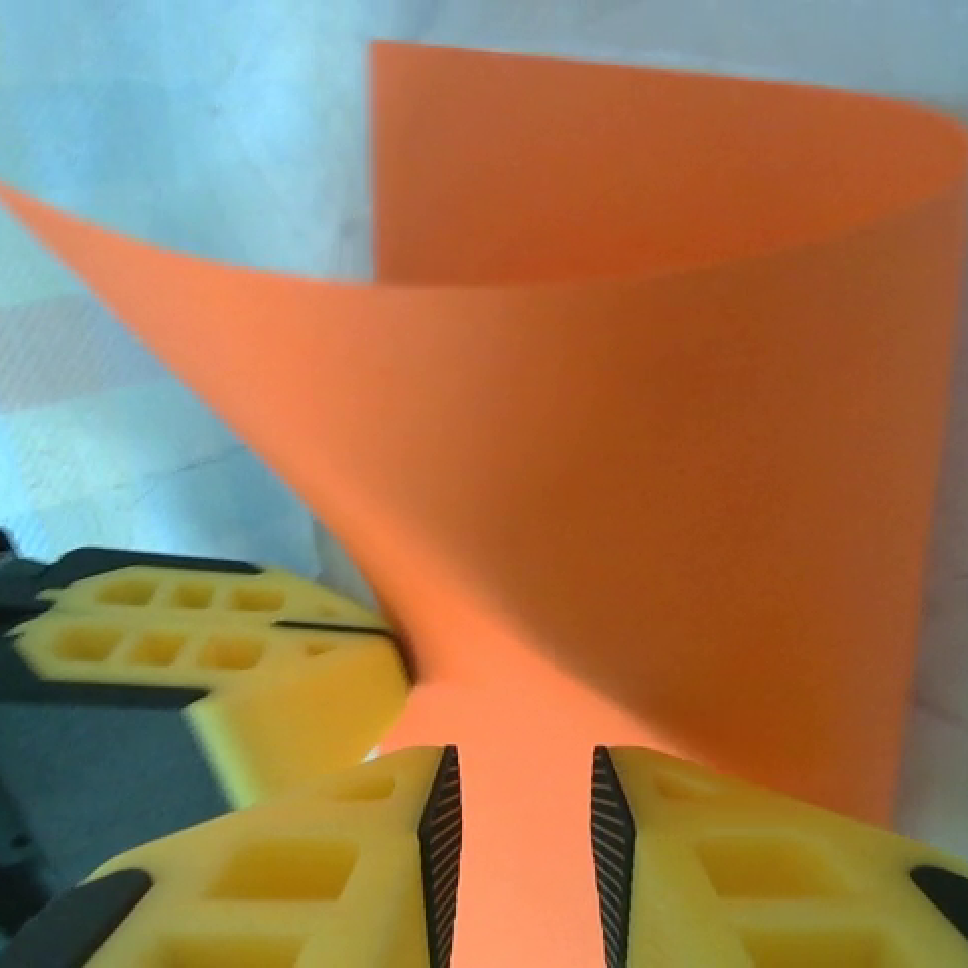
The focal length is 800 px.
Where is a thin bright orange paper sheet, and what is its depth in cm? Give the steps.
Position in the image: (618, 428)
Edges: (410, 46), (876, 818)
Size in the image = √((876 - 410)² + (818 - 46)²) = 902 px
Physical size ≈ 10.9 cm
Depth = focal length · physical size / size in the image = 800 · 10.9 / 902 = 9.7 cm
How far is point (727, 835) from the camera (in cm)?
6.8
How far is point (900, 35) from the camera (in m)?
0.06
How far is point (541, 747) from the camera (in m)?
0.13
